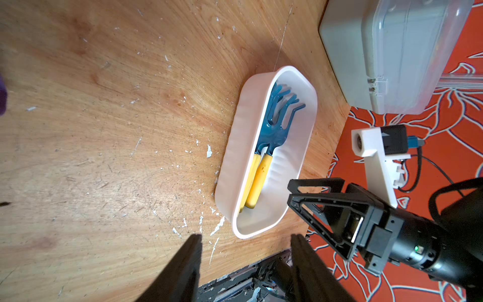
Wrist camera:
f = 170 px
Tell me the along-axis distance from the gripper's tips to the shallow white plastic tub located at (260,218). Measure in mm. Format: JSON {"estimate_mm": 158}
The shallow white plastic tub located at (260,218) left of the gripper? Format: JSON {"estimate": false}
